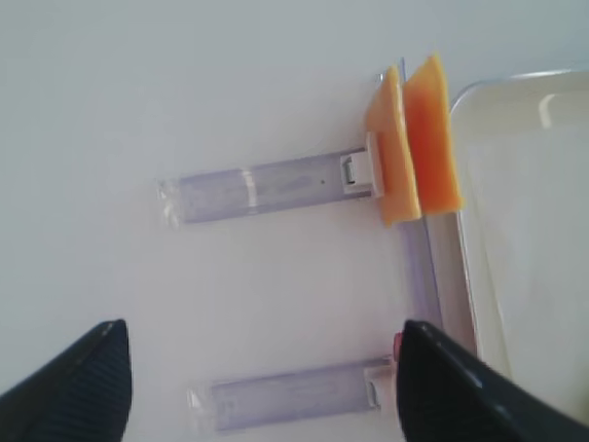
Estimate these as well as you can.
Q1. Check whether the slice at (426, 89) sits less than 4 in away from the jaw tips. Write 1 for yes and 0 for no.
A1. 0

